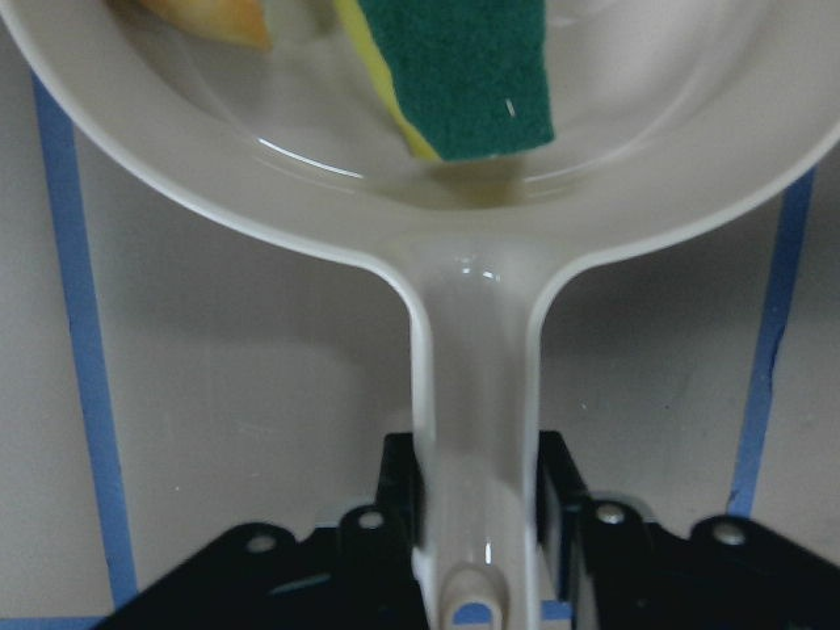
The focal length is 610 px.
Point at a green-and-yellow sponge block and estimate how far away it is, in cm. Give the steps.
Pixel: (458, 66)
Edge pixels: (372, 81), (547, 81)
Span in pixels = 547 - 372 = 175 px
Actual span ≈ 5.0 cm
Depth = focal length · actual span / span in pixels = 610 · 5.0 / 175 = 17.4 cm
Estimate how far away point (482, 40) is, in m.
0.165
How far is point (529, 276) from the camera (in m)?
0.144
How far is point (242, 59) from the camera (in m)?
0.175
